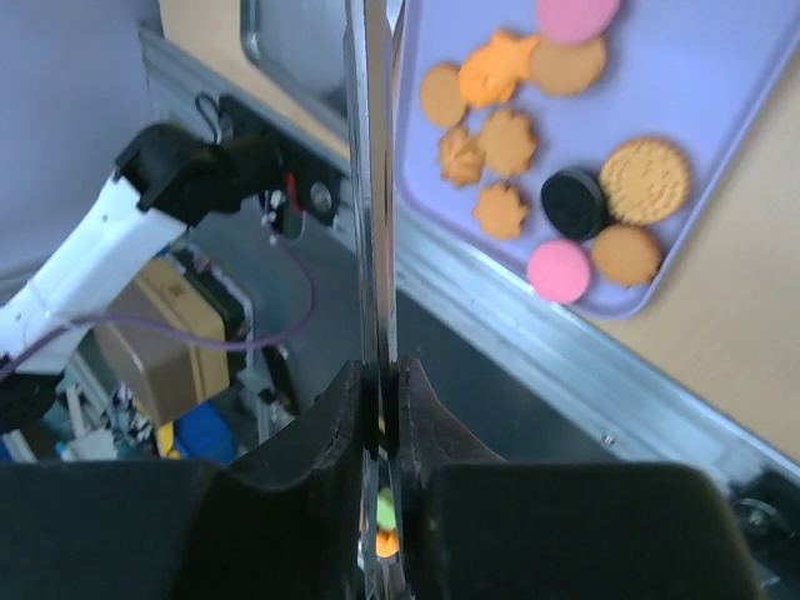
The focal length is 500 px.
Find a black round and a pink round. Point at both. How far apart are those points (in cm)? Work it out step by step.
Black round: pixel (573, 200), depth: about 29.5 cm
Pink round: pixel (559, 271), depth: about 33.0 cm
Offset in the image plane: about 4.1 cm
Depth offset = 33.0 - 29.5 = 3.5 cm
Straight-line distance = sqrt(offset in the image plane^2 + depth offset^2) = sqrt(4.1^2 + 3.5^2) = 5.4 cm
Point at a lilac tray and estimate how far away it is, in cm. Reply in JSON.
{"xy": [693, 69], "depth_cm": 23.8}
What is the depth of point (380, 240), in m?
0.12
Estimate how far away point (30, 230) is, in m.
0.68
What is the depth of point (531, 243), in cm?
34.9
